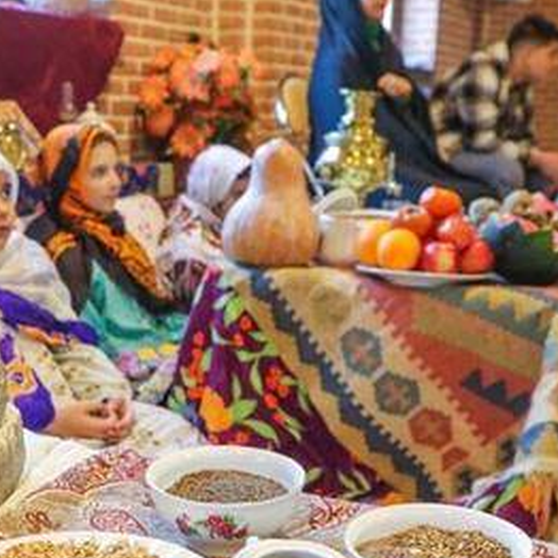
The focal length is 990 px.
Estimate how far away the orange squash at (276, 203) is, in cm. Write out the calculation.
Endpoints: (271, 139), (271, 268)
Real span ≈ 27.7 cm
Span in pixels = 268 − 139 = 129 px
Distance = focal length × real span ÷ span in pixels = 990 × 27.7 ÷ 129 = 212.6 cm
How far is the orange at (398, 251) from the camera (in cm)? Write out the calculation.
Endpoints: (376, 248), (421, 248)
Real span ≈ 9.3 cm
Span in pixels = 421 − 376 = 45 px
Distance = focal length × real span ÷ span in pixels = 990 × 9.3 ÷ 45 = 204.6 cm
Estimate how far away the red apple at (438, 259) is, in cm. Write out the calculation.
Endpoints: (420, 257), (458, 257)
Real span ≈ 7.7 cm
Span in pixels = 458 − 420 = 38 px
Distance = focal length × real span ÷ span in pixels = 990 × 7.7 ÷ 38 = 200.6 cm
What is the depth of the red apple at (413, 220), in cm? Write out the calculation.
Endpoints: (396, 211), (433, 228)
Real span ≈ 8.4 cm
Span in pixels = √((433 − 396)² + (228 − 211)²) = 41 px
Distance = focal length × real span ÷ span in pixels = 990 × 8.4 ÷ 41 = 202.8 cm
